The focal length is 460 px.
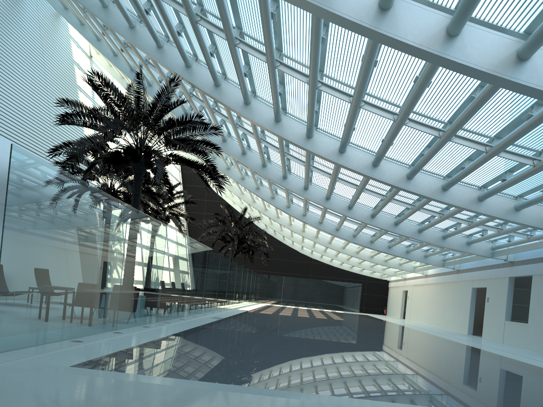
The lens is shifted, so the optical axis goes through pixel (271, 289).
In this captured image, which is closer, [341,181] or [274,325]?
[341,181]

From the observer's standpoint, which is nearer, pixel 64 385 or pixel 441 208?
pixel 64 385

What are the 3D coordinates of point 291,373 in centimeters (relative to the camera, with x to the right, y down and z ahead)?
(29, 124, 681)

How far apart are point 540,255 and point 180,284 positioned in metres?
12.2

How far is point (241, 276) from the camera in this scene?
94.7ft

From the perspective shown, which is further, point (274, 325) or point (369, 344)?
point (274, 325)

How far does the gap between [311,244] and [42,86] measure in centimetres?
2187

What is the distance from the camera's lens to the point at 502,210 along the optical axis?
1199 cm

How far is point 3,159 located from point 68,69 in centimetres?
855

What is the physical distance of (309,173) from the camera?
16118mm

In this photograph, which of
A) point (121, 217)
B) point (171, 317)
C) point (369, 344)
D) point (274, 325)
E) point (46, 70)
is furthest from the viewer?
point (46, 70)

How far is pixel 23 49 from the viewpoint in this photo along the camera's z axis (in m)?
18.4

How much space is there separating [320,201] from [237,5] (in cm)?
1018

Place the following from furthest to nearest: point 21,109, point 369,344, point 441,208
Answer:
point 21,109 > point 441,208 > point 369,344

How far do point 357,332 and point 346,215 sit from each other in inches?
183

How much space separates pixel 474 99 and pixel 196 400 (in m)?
6.46

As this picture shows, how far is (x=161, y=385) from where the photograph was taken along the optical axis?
5.01 m

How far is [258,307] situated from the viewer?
108 ft

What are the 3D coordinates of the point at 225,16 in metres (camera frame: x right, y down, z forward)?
(-0.84, -5.02, 8.51)

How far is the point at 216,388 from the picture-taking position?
17.1 ft

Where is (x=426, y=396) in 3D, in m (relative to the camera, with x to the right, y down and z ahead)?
(2.04, 1.40, 6.08)

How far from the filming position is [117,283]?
9.50 m

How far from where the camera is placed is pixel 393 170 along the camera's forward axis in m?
12.2
